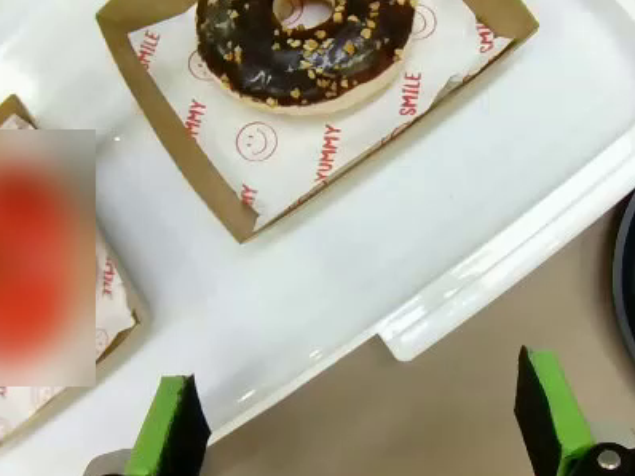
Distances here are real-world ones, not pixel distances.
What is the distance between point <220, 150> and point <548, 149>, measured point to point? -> About 13.9 centimetres
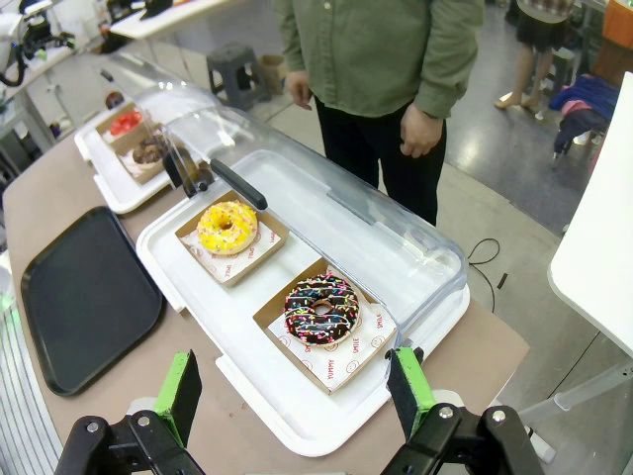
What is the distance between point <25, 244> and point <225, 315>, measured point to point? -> About 57.4 centimetres
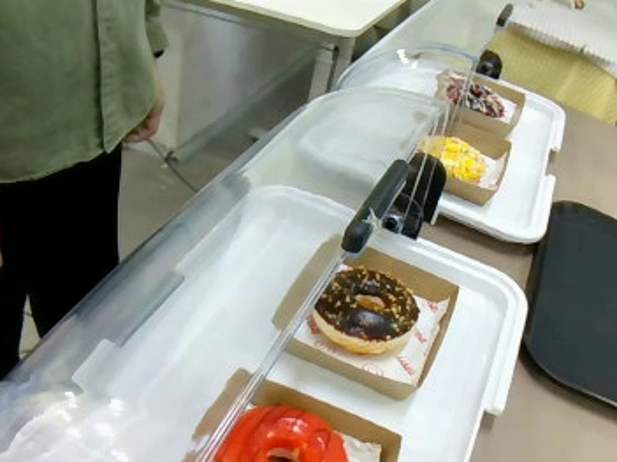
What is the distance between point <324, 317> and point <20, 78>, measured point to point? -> About 40.8 centimetres
